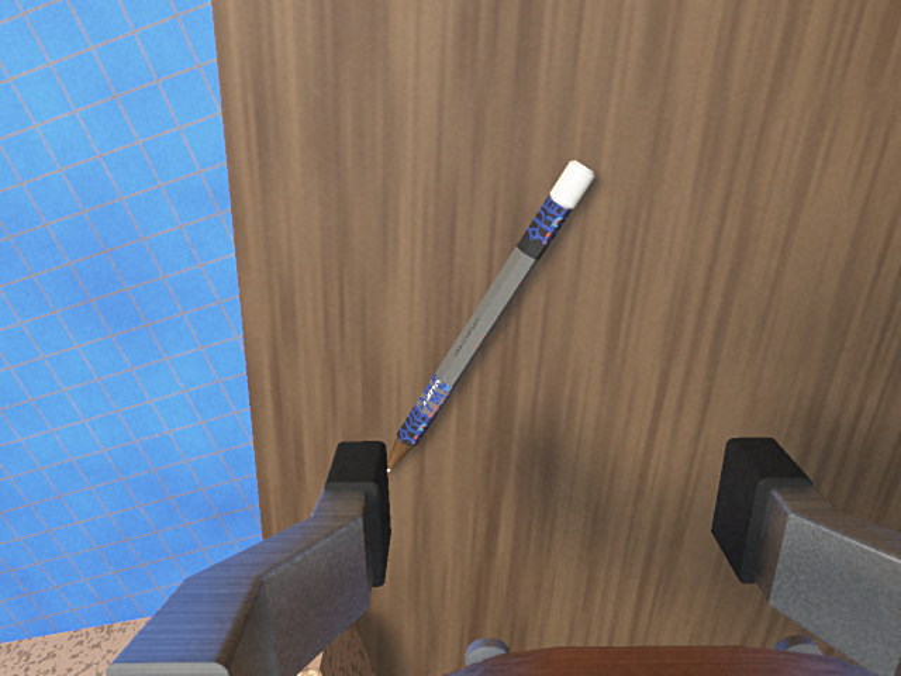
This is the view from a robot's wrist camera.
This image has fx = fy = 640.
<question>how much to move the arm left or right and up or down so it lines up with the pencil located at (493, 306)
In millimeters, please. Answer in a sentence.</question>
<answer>The sideways and vertical offset from the gripper's axis to the pencil located at (493, 306) is 9 mm left and 17 mm up.</answer>
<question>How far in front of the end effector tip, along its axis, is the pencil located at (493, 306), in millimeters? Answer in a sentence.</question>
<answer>The fingertips would come level with the pencil located at (493, 306) after a forward move of 66 mm.</answer>
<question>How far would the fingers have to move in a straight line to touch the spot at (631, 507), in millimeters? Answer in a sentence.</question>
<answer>The gap from the gripper tips to the spot at (631, 507) is around 107 mm.</answer>
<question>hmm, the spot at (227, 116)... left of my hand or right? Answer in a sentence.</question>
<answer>To grasp the spot at (227, 116), the jaws have to slide left.</answer>
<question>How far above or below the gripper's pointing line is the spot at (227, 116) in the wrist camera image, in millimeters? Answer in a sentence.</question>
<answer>Relative to where the jaws point in the wrist view, the spot at (227, 116) is 70 mm up.</answer>
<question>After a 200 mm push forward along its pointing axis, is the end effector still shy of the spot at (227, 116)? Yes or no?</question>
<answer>No</answer>
